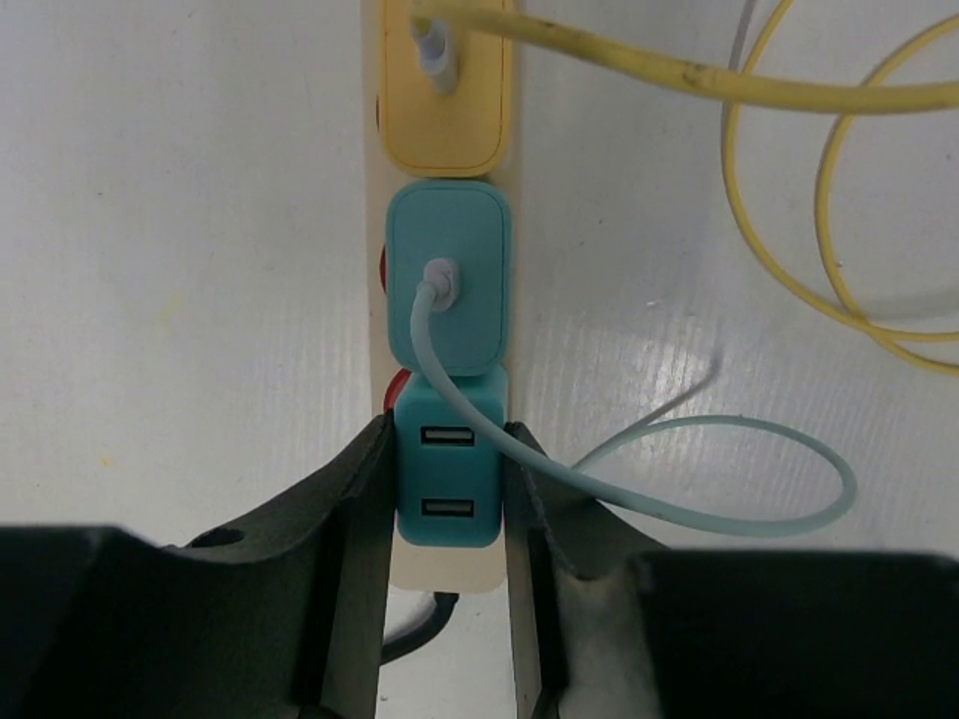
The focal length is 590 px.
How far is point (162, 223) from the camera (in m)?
0.21
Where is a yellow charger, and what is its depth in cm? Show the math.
Location: (454, 134)
Opposite edges: (380, 87), (512, 91)
Apparent size = sqrt((512 - 380)^2 + (91 - 87)^2) = 132 px
Real size: about 2.7 cm
Distance from the camera = focal length * real size / apparent size = 590 * 2.7 / 132 = 12.1 cm
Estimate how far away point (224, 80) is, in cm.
19.6
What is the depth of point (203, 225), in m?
0.21
